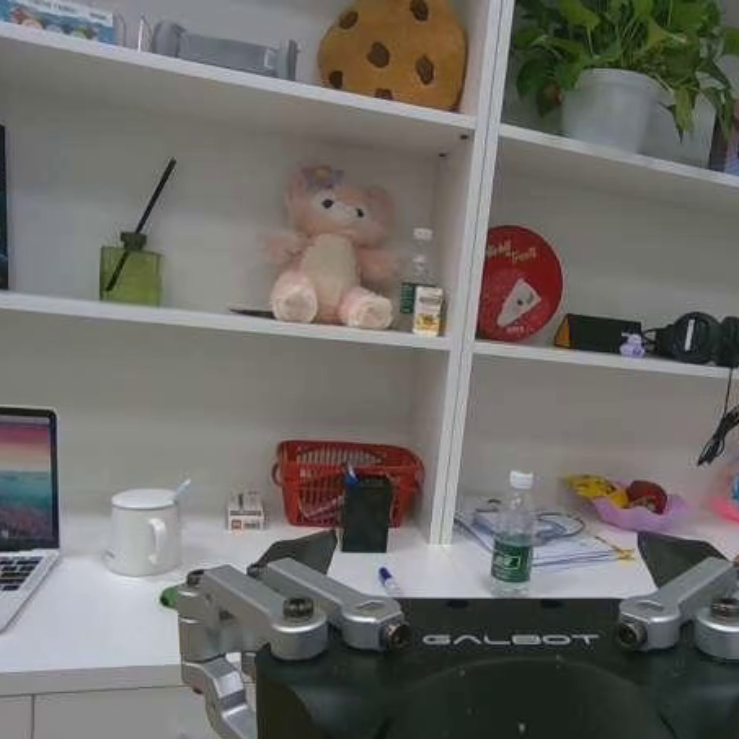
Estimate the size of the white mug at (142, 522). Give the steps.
Physical size ≈ 11.1 cm
Edge pixels: (142, 490), (142, 575)
Size in the image = 575 - 490 = 85 px
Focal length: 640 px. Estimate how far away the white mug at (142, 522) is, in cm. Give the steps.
Distance = focal length · physical size / size in the image = 640 · 11.1 / 85 = 83.6 cm
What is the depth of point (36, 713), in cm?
62.2
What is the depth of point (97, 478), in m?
1.132
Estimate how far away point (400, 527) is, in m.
1.138
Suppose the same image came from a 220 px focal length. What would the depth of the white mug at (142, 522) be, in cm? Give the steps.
Distance = focal length · physical size / size in the image = 220 · 11.1 / 85 = 28.7 cm
